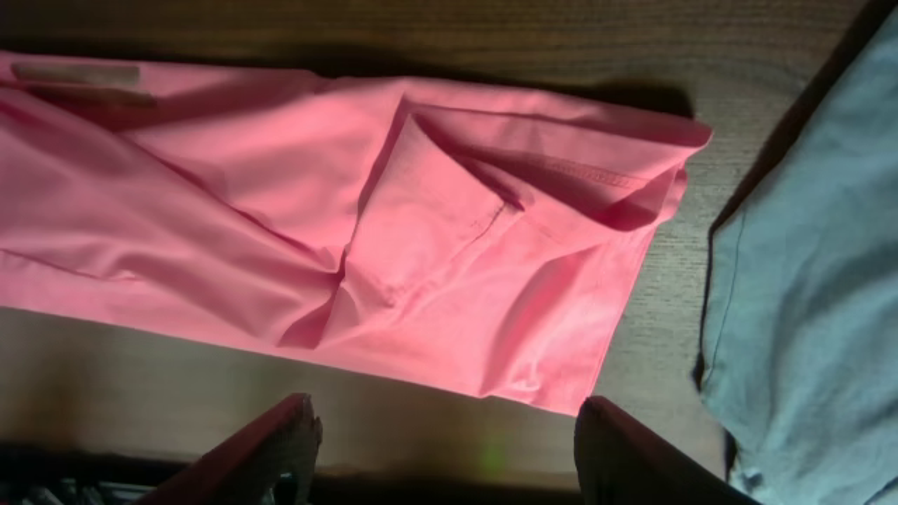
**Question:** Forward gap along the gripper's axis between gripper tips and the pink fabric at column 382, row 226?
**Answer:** 11.8 centimeters

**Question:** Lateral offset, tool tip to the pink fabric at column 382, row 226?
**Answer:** left by 2.9 centimeters

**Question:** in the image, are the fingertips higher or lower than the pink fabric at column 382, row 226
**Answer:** lower

